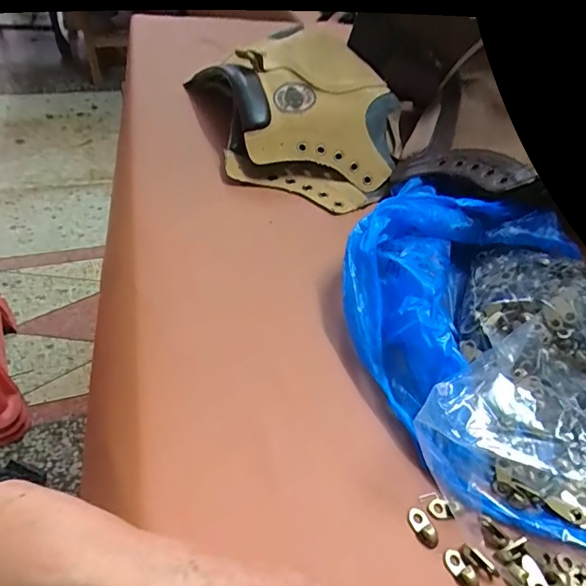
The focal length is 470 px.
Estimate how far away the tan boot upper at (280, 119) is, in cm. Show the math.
Edge pixels: (185, 87), (387, 87)
Actual size: about 19.0 cm
Size in pixels = 387 - 185 = 202 px
Distance = focal length * actual size / size in pixels = 470 * 19.0 / 202 = 44.2 cm
